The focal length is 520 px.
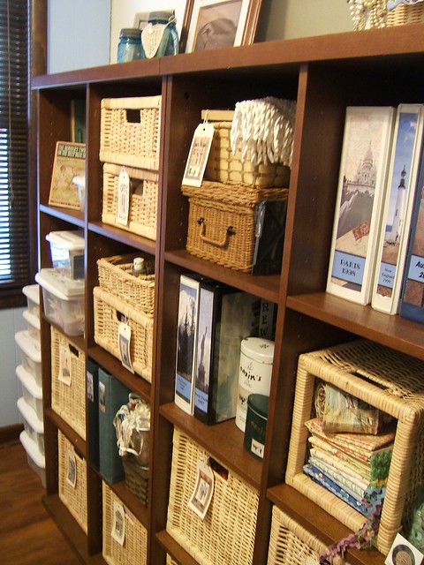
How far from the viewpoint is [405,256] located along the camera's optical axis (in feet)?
2.76

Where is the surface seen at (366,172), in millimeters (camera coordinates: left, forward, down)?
(-265, 891, -189)

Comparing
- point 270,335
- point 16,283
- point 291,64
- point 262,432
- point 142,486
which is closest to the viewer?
point 291,64

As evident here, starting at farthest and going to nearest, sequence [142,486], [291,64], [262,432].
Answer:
1. [142,486]
2. [262,432]
3. [291,64]

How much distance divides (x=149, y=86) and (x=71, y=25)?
1.14m

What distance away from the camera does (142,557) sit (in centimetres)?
162

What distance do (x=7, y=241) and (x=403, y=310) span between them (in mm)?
2157

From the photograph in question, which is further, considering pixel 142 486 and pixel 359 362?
pixel 142 486

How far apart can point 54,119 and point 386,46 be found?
4.92 ft

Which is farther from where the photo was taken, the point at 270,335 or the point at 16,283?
the point at 16,283

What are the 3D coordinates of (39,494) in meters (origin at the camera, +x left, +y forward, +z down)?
(0.79, 2.37, 0.97)

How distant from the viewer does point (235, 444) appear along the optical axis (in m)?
1.24

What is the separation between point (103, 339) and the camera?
1.67 metres

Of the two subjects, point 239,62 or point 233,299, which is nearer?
point 239,62

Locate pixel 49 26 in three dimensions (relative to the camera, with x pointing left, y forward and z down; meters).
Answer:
(0.73, 2.31, -1.15)

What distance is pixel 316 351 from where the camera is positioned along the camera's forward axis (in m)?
1.02

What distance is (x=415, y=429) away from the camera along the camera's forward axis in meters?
0.82

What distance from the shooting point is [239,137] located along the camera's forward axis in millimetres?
1076

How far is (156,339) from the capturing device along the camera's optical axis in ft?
4.45

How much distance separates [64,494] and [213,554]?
3.63 feet

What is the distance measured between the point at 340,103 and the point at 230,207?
1.04 ft

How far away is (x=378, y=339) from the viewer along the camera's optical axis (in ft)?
2.61

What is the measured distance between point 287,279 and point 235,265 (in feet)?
0.67
